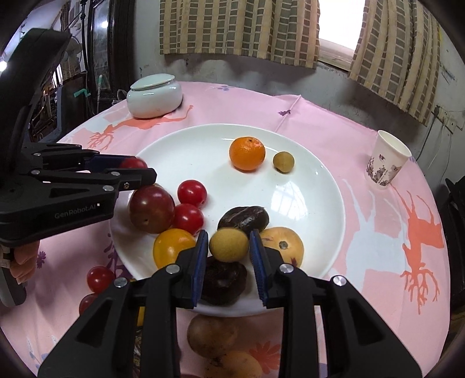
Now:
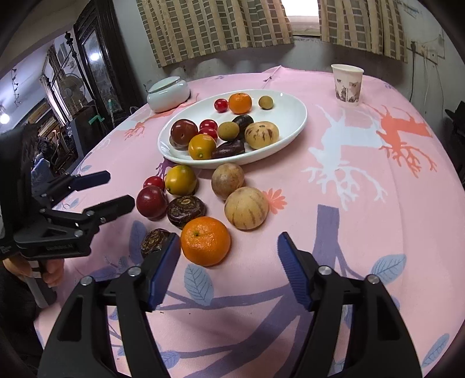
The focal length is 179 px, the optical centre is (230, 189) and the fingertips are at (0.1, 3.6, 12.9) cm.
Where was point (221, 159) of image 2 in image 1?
[207, 309]
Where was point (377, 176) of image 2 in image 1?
[386, 318]
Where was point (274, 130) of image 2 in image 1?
[299, 254]
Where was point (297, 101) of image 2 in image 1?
[328, 178]
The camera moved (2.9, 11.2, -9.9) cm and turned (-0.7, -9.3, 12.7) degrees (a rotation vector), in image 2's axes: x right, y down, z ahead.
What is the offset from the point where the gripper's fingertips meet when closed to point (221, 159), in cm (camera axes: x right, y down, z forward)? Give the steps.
Same point in image 1: (207, 309)
Lens distortion: too large to triangulate
Estimated depth ~ 19.6 cm
Right of the camera = (x - centre x) * depth / focal length = (221 - 230) * 19.6 / 179 = -1.0 cm
Down from the camera = (y - centre y) * depth / focal length = (159 - 189) * 19.6 / 179 = -3.3 cm
Offset = (right, down, depth) - fingertips = (-1.0, -3.3, 19.6) - (0.1, 3.6, 12.9) = (-1.1, -6.9, 6.7) cm
If I closed now, would that point be between the fingertips? no
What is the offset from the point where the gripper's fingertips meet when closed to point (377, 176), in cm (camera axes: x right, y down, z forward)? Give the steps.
Same point in image 1: (386, 318)
Lens distortion: too large to triangulate
Estimated depth ~ 16.2 cm
Right of the camera ~ 17.7 cm
Down from the camera ~ -1.6 cm
Offset = (right, down, depth) - fingertips = (17.7, -1.6, 16.2) - (0.1, 3.6, 12.9) = (17.6, -5.2, 3.3) cm
If I closed now, would that point be between the fingertips? no
